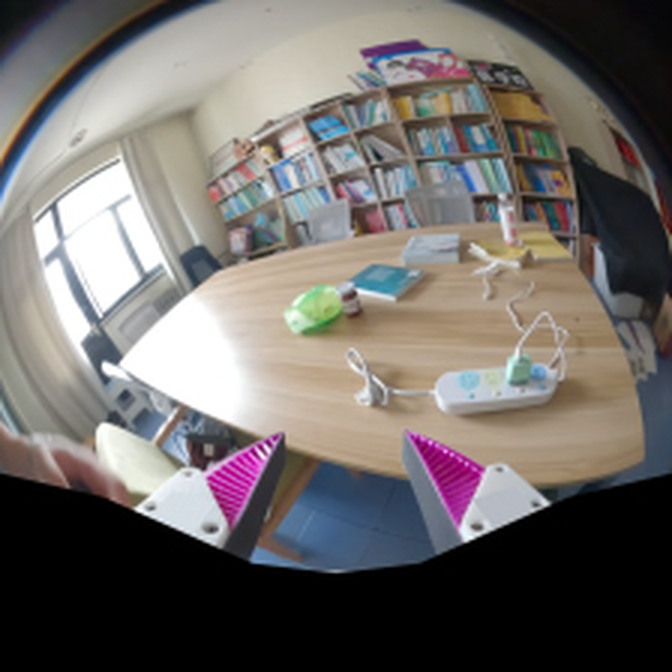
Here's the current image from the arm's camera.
- round wooden table position in the image: (271, 361)
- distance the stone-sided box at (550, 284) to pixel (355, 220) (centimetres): Not in view.
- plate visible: N.
